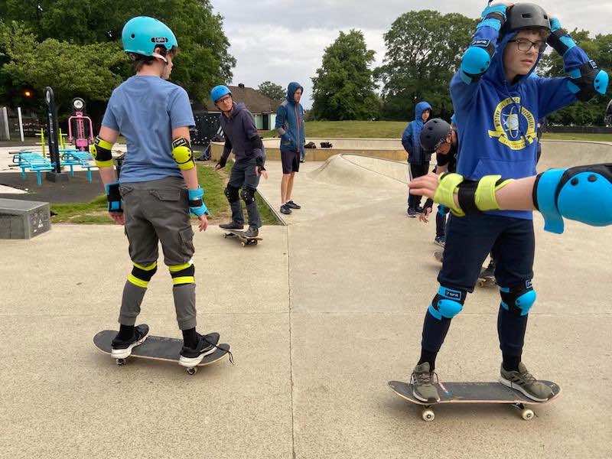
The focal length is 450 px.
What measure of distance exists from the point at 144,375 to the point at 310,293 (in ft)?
6.00

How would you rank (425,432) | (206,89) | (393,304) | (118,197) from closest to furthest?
1. (425,432)
2. (118,197)
3. (393,304)
4. (206,89)

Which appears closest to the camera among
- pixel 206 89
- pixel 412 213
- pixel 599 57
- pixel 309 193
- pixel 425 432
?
pixel 425 432

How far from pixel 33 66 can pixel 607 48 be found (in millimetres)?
68224

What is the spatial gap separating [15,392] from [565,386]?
10.9ft

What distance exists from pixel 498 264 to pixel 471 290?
0.26 meters

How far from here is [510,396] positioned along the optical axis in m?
2.52

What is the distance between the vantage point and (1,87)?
3666 cm

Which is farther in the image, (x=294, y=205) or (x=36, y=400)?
(x=294, y=205)

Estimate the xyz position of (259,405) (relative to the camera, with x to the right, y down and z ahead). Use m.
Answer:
(-0.26, 1.00, 2.58)

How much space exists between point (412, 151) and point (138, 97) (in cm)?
566

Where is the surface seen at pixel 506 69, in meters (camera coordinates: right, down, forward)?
(1.04, -0.83, 2.36)

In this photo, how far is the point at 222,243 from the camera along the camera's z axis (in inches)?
239

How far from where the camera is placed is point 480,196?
1.71m

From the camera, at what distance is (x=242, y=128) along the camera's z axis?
19.8 feet

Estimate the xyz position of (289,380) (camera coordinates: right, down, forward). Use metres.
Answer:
(-0.10, 0.94, 2.83)

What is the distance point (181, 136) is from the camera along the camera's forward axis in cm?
268

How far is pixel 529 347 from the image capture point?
10.8 feet

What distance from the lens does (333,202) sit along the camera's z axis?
30.0ft

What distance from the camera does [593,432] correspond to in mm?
2371

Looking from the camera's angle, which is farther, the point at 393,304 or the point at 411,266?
the point at 411,266

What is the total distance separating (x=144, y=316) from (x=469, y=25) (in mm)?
73261

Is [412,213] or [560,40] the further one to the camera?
[412,213]
